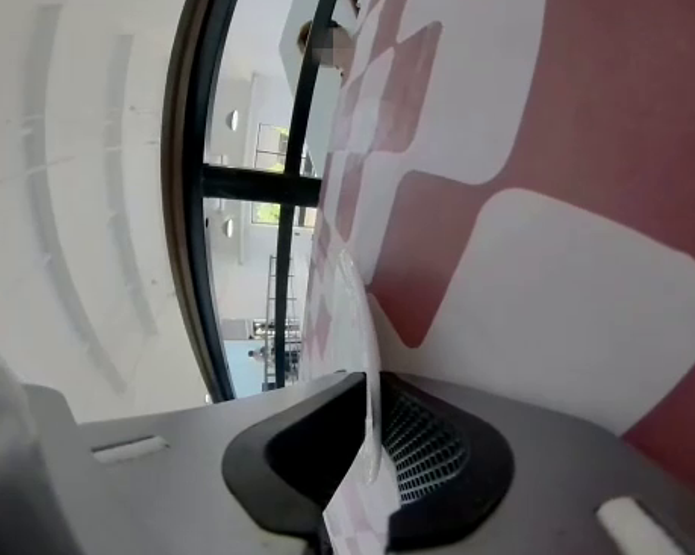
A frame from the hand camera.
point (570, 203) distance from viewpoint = 1.6 in
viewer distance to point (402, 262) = 4.7 in
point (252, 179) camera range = 15.1 in
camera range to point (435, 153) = 3.6 in
